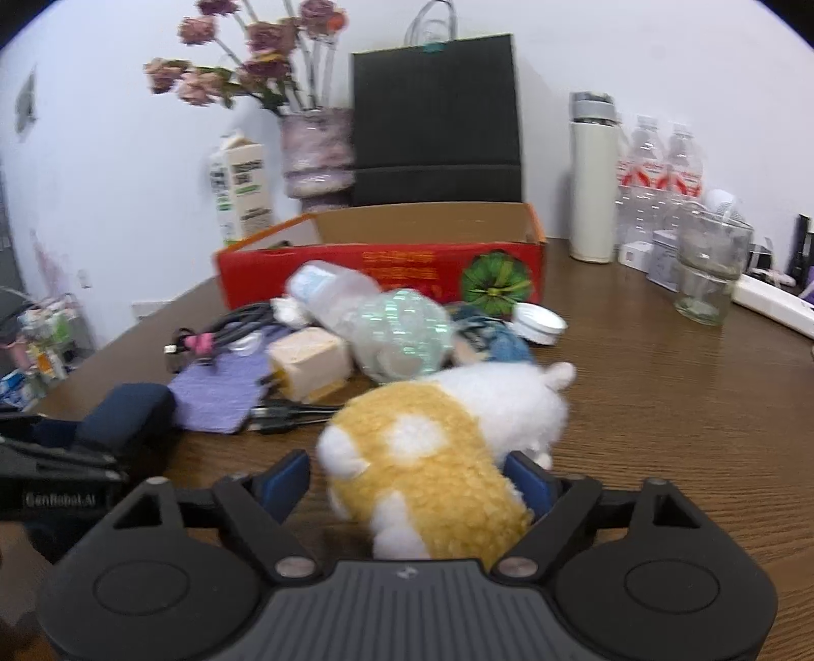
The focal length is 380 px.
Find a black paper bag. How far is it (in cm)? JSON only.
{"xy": [438, 116], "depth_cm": 44.5}
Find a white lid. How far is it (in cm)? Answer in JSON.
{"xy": [539, 321], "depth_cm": 26.8}
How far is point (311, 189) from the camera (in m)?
0.54
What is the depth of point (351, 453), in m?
0.11
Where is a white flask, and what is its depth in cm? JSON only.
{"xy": [593, 178], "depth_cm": 39.0}
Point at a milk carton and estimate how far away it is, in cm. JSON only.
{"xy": [244, 187], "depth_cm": 50.0}
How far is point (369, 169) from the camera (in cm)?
51.3
